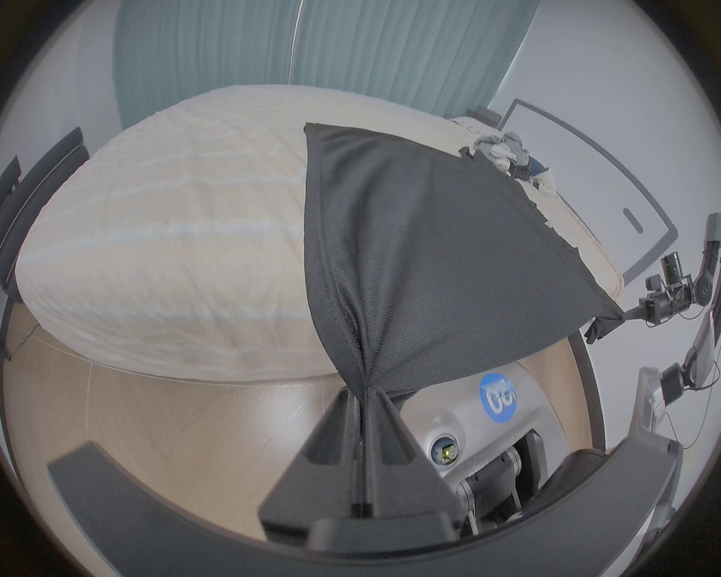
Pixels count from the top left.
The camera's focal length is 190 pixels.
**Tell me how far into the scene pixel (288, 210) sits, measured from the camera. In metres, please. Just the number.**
0.161

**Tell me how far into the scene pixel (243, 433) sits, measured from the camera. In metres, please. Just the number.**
0.354

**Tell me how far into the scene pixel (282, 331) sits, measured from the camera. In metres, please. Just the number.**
0.162

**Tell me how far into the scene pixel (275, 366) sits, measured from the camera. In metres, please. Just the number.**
0.233

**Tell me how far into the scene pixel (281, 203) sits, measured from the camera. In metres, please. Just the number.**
0.163

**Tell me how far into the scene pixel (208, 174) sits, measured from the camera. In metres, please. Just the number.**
0.165

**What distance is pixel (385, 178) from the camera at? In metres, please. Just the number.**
0.218

